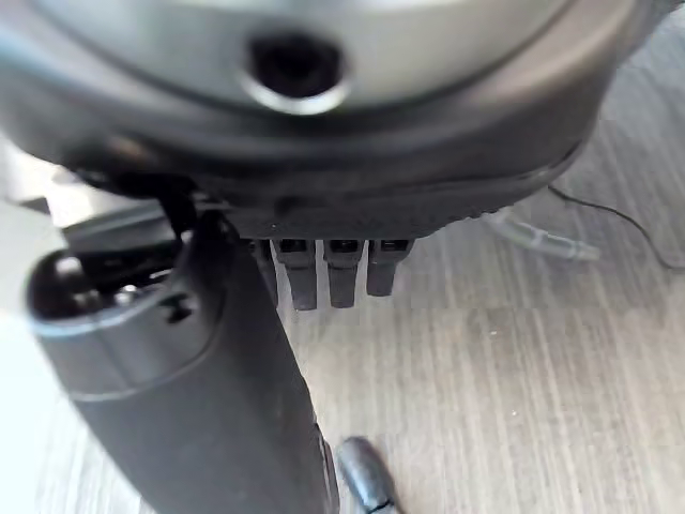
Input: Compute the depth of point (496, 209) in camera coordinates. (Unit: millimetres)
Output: 75 mm or so.
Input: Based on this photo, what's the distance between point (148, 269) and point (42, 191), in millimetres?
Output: It's about 19 mm.
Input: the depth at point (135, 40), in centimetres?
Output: 4.1 cm or so.
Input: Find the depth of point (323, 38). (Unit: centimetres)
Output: Close to 4.3 cm.
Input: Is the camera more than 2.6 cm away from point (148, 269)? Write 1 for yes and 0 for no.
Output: 1
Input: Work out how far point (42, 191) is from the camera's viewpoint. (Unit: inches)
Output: Looks like 2.0 in.
